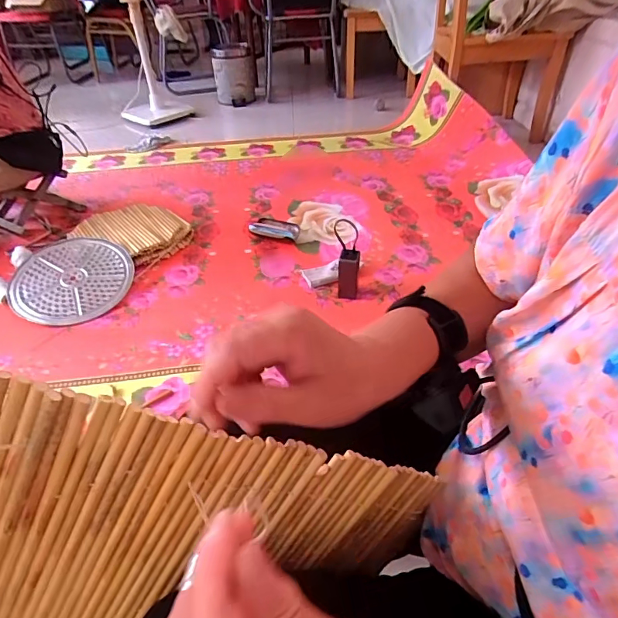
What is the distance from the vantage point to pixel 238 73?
244.6 cm

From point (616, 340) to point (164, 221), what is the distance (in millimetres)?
1442

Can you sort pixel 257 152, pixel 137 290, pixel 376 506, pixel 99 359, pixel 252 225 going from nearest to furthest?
pixel 376 506 → pixel 99 359 → pixel 137 290 → pixel 252 225 → pixel 257 152

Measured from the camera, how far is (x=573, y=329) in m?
0.254

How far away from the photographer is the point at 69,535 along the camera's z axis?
28.4 cm

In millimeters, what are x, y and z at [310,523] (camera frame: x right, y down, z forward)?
(2, 174, 345)

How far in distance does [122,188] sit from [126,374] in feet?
3.434

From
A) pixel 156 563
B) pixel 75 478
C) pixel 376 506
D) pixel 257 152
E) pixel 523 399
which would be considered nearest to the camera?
pixel 75 478

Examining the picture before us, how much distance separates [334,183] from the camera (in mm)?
1715

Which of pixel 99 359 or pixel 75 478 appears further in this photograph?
pixel 99 359

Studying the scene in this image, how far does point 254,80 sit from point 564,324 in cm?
275.4

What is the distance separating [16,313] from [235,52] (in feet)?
6.348

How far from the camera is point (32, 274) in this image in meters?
1.210

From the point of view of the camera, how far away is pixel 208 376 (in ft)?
0.745

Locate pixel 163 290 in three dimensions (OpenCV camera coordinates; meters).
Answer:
(-0.418, -0.054, 1.234)

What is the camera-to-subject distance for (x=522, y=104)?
2.134 m

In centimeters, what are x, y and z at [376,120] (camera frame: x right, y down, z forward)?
(42.1, -117.1, 269.8)

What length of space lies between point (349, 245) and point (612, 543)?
1185 mm

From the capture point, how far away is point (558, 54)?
194.1cm

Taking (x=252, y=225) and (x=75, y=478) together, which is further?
(x=252, y=225)

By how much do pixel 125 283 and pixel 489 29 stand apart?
5.615 feet

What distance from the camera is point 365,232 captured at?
1444 mm

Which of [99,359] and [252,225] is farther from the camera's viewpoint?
[252,225]
